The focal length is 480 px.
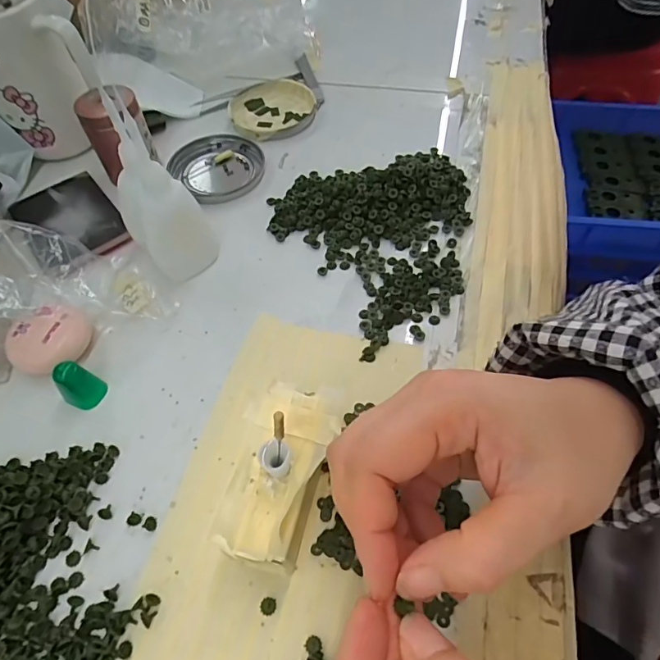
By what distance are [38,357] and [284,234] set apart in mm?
180

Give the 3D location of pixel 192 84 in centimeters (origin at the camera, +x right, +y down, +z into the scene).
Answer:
(-13.5, -24.1, 46.8)

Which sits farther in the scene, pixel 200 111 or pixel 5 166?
pixel 200 111

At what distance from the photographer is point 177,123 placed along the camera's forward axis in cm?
44.8

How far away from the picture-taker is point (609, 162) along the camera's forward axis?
38.09 inches

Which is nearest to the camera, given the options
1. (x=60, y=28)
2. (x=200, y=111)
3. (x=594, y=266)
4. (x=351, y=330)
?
(x=351, y=330)

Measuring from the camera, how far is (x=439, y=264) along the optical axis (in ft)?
1.091

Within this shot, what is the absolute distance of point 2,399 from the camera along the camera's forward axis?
0.290 metres

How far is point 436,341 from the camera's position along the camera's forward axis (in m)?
0.299

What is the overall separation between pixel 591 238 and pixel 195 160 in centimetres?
68.9

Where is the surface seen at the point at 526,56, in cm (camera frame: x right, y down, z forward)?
(20.0, -27.7, 48.7)

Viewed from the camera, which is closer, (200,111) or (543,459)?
(543,459)

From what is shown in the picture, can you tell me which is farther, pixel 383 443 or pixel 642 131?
pixel 642 131

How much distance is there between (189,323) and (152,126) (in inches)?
9.18

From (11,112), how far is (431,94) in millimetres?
364

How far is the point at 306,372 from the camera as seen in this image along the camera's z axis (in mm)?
291

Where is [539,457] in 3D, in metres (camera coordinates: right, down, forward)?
(0.072, 0.044, 0.164)

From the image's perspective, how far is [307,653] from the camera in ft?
0.684

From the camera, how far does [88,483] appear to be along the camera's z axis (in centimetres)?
25.5

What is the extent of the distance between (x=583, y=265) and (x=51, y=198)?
0.837 metres

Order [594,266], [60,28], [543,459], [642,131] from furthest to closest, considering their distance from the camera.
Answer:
1. [642,131]
2. [594,266]
3. [60,28]
4. [543,459]

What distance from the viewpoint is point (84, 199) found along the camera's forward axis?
14.99 inches

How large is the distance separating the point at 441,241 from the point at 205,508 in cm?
23.6
